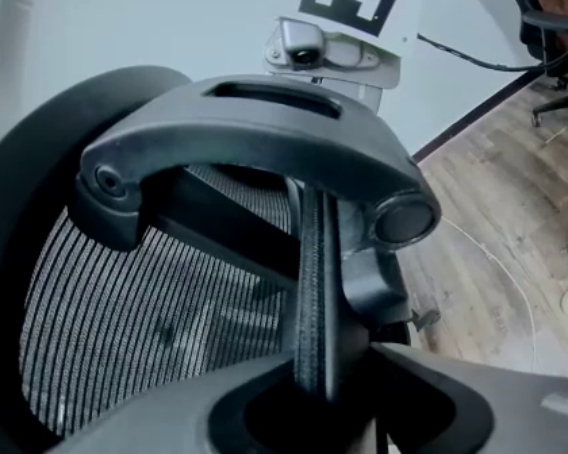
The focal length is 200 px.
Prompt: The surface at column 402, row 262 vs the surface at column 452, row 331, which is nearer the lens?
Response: The surface at column 452, row 331.

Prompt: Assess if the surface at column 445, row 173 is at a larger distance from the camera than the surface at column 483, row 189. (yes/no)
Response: Yes.

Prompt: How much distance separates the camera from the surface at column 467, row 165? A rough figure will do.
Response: Approx. 831 millimeters.

